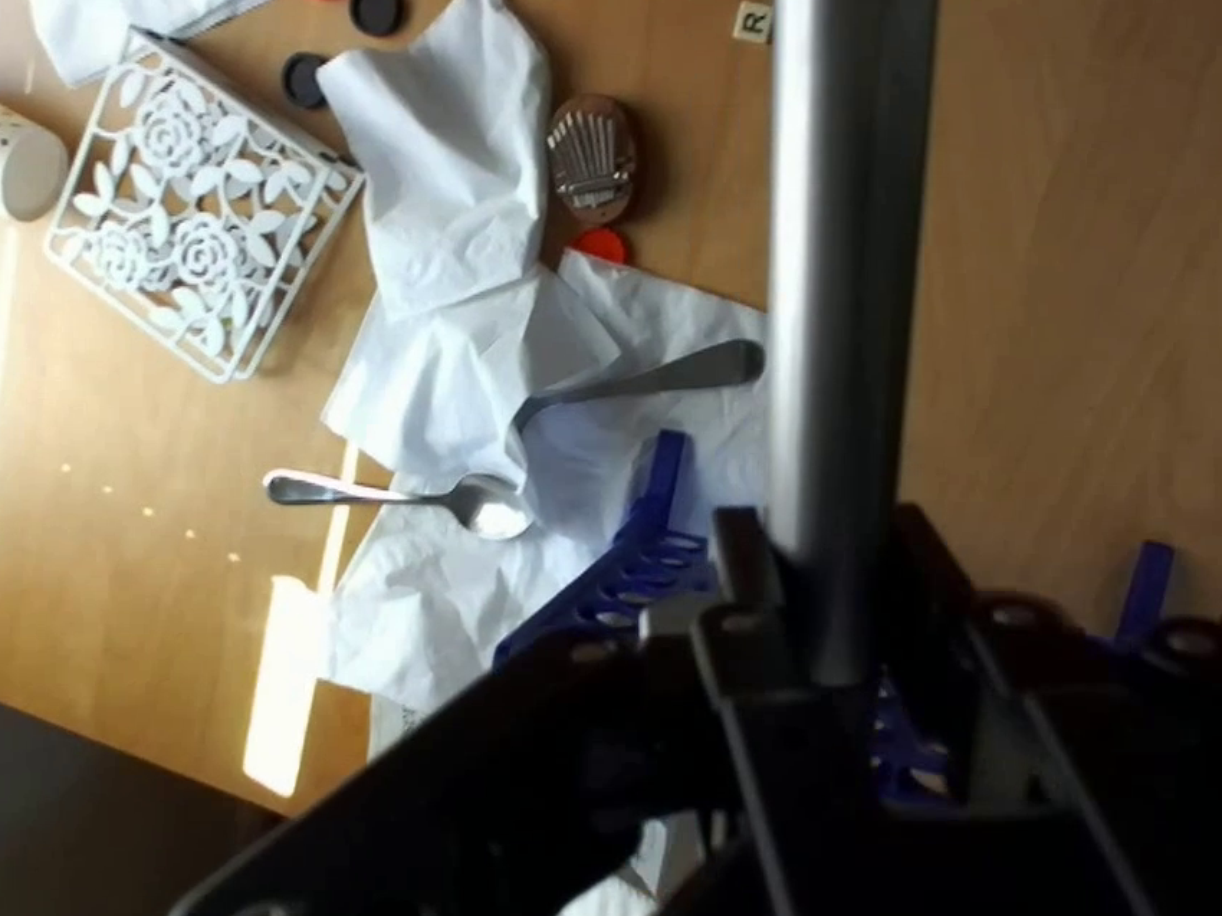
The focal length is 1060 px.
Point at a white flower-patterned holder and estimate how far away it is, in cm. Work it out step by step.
Position in the image: (206, 194)
Opposite edges: (84, 134), (299, 285)
Size in the image = √((299 − 84)² + (285 − 134)²) = 263 px
Physical size ≈ 15.7 cm
Depth = focal length × physical size ÷ size in the image = 1060 × 15.7 ÷ 263 = 63.3 cm
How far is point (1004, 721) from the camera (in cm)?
11.1
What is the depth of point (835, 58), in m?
0.119
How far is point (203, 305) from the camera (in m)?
0.646
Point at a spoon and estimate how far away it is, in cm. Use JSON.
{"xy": [488, 508], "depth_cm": 63.4}
